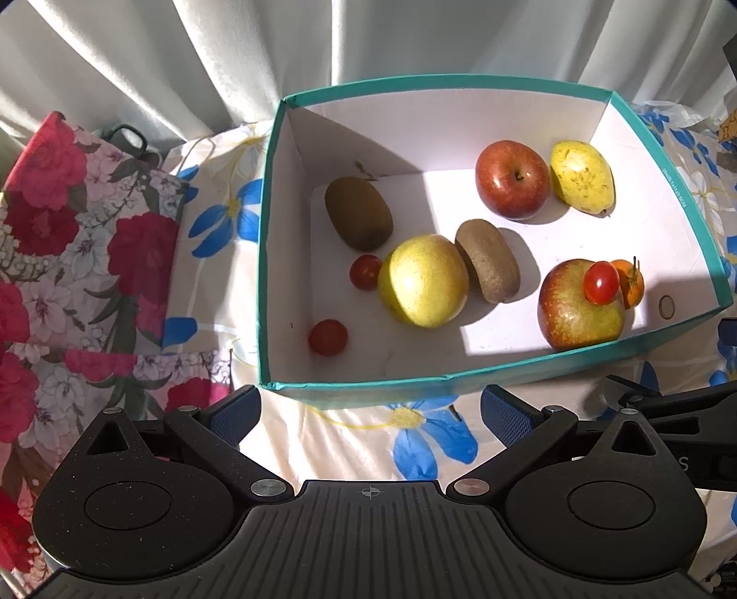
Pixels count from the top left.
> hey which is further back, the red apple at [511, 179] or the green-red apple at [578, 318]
It would be the red apple.
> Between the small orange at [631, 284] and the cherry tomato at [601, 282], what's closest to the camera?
That would be the cherry tomato.
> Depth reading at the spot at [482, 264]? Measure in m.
The camera is 0.228 meters from the spot at [482, 264].
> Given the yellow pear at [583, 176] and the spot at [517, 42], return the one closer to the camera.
I'd say the yellow pear at [583, 176].
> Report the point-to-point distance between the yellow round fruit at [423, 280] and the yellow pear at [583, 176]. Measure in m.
Somewhere around 0.178 meters.
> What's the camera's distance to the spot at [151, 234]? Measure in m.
About 0.278 meters from the camera.
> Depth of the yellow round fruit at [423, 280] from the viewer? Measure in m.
0.210 meters.
